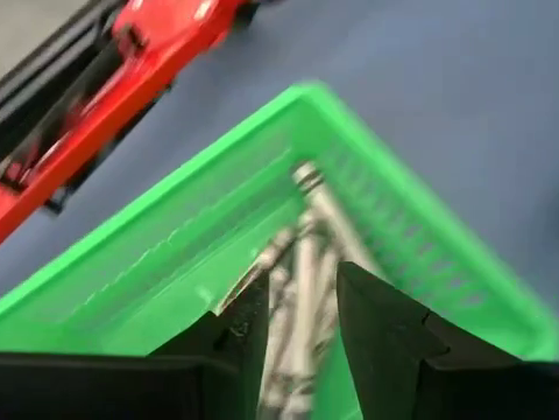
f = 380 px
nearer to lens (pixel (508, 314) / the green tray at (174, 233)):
Pixel (508, 314)
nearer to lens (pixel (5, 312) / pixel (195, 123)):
Pixel (5, 312)
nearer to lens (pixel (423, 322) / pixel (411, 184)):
Pixel (423, 322)
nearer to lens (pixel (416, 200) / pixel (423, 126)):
Pixel (416, 200)
